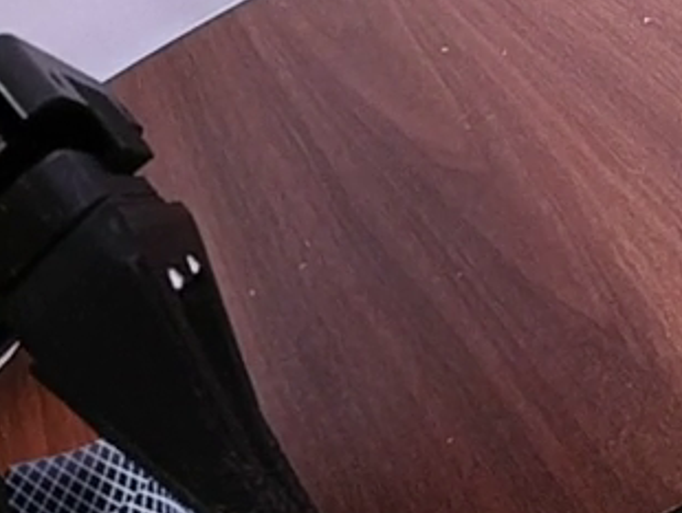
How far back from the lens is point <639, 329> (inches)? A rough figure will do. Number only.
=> 8
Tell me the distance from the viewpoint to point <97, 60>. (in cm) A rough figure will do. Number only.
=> 40
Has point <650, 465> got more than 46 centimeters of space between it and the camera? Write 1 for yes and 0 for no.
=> 0
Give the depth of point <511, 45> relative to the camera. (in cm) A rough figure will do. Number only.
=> 29
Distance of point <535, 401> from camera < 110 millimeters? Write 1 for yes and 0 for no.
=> 0
